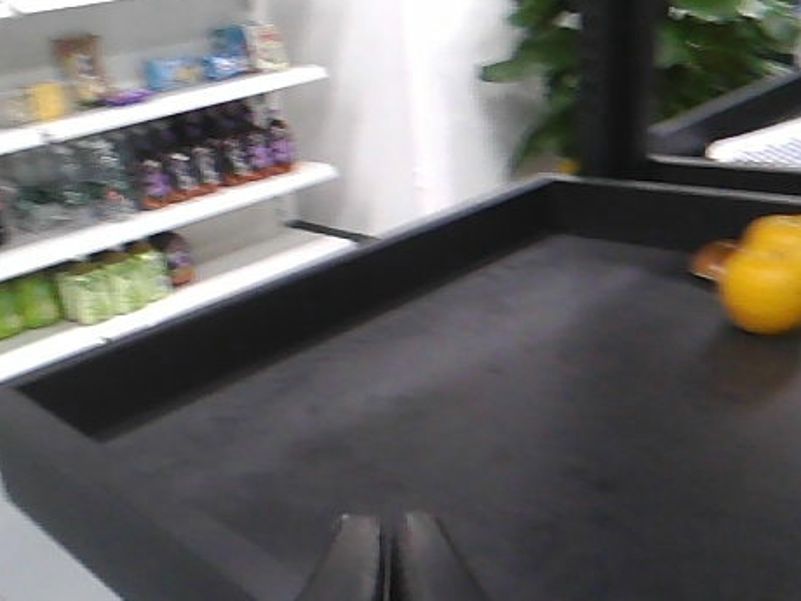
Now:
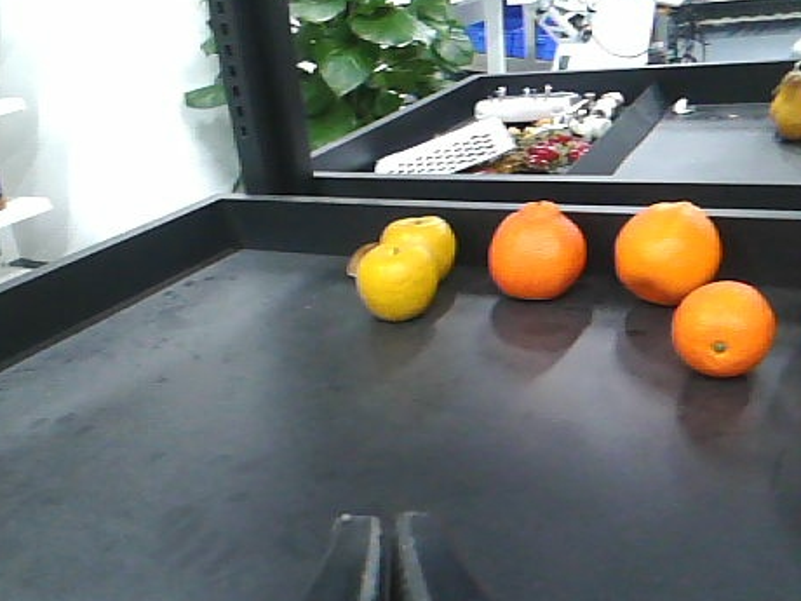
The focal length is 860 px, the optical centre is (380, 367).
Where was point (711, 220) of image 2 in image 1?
out of view
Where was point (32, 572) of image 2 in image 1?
hidden
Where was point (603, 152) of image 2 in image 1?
out of view
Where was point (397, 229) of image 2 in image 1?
[765, 227]
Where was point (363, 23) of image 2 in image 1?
out of view
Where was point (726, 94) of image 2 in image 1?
out of view
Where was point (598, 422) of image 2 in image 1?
out of view
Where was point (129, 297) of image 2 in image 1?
[450, 275]
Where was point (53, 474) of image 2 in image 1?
[394, 458]
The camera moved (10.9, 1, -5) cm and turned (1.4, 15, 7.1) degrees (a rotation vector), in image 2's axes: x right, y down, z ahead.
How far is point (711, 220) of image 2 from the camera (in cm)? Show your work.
In image 1: out of view, so can't triangulate
Depth ≈ 85.0 cm
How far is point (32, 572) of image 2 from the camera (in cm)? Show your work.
In image 1: hidden, so can't triangulate
Depth ≈ 57.1 cm
